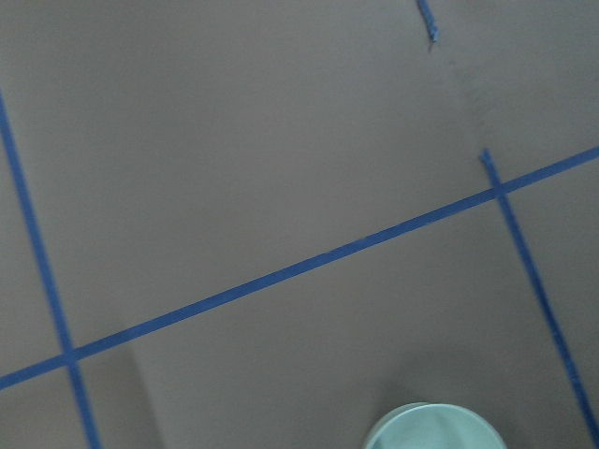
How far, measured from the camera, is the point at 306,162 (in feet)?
1.294

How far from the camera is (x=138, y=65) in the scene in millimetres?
398

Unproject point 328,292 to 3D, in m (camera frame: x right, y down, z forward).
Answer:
(0.025, 0.057, 0.382)

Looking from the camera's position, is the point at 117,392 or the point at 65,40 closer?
the point at 117,392

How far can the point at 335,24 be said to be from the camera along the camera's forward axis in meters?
0.410

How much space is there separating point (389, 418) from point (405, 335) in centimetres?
7.0

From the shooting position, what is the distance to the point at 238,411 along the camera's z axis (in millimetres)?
367

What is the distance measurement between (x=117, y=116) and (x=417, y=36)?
28.8 centimetres

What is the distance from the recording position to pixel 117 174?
386mm

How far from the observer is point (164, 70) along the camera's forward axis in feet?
1.307

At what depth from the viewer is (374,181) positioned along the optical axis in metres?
0.395

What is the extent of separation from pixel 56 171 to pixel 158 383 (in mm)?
205

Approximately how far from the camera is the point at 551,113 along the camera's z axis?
1.339 feet

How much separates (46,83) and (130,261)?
18.0 cm

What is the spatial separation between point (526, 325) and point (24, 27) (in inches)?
20.80

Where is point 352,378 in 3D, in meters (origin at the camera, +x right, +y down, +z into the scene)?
(0.045, 0.130, 0.375)

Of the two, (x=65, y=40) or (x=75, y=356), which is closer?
(x=75, y=356)

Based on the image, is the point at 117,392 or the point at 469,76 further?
the point at 469,76

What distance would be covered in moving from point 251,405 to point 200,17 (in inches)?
13.89

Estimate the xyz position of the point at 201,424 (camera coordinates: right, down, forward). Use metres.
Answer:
(-0.082, 0.165, 0.365)

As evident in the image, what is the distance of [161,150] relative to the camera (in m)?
0.390
